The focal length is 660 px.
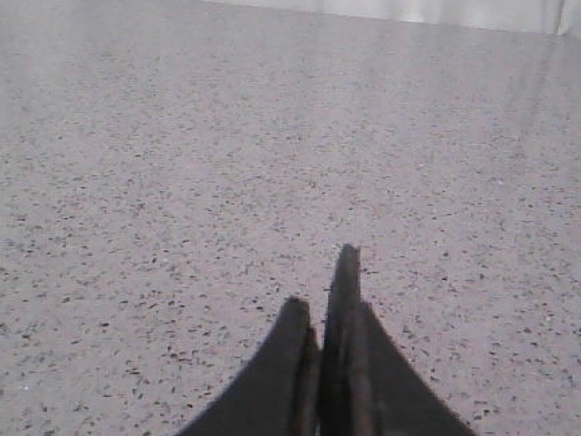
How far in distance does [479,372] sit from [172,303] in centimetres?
11.3

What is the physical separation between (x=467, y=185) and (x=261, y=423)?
0.299 m

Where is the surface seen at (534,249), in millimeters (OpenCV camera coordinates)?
(112, 15, 298)

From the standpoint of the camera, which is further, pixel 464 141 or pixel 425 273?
pixel 464 141

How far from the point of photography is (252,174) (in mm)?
353

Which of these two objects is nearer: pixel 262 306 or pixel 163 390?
pixel 163 390

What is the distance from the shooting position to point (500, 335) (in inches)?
9.52

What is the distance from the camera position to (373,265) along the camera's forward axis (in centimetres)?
27.9

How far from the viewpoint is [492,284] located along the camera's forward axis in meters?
0.272

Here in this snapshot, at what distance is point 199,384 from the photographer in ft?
0.701

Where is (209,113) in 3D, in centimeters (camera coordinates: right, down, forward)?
(-5.2, -6.7, 42.9)

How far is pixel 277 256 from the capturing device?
0.926 ft

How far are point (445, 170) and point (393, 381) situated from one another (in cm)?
29.6

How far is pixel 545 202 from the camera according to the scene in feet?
1.123

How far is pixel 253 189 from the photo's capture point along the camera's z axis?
337 mm

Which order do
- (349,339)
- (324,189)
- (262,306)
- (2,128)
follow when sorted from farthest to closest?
(2,128) > (324,189) > (262,306) > (349,339)

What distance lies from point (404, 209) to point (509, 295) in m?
0.078

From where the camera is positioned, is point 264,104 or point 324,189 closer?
point 324,189

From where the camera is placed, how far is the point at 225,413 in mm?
81

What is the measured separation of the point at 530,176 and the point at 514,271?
10.9 centimetres

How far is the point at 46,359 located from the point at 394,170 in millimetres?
213

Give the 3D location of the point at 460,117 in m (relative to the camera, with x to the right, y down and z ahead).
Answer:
(0.119, -0.070, 0.455)

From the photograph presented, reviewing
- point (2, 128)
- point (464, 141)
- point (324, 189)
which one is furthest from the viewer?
point (464, 141)
